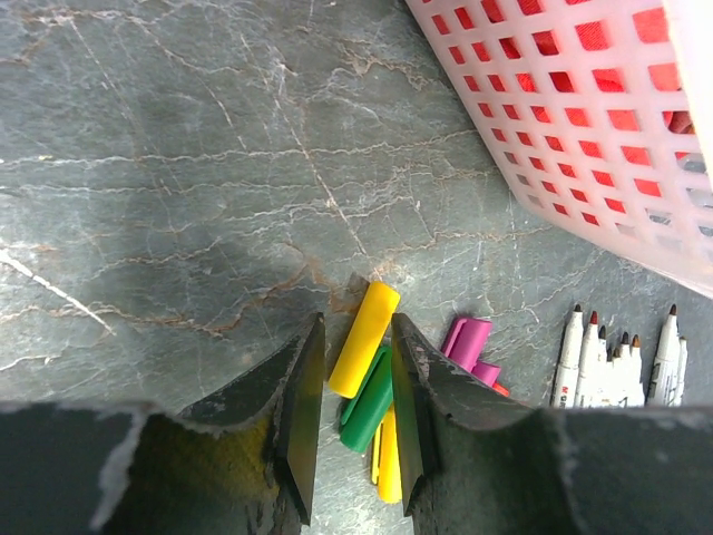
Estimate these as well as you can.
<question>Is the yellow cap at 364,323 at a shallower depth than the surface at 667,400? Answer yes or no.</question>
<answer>Yes</answer>
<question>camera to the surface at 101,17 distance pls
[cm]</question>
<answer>10.7 cm</answer>
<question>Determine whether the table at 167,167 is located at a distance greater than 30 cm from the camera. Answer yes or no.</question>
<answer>No</answer>
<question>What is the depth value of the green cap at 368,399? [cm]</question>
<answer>16.0 cm</answer>
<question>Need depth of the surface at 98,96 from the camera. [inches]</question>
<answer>4.3 in</answer>
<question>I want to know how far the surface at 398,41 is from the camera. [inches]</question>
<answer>5.9 in</answer>
